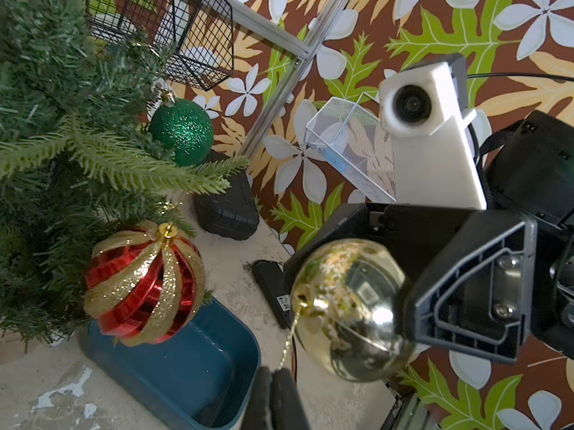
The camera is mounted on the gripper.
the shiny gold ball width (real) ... 1.5 inches
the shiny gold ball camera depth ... 5.0 inches
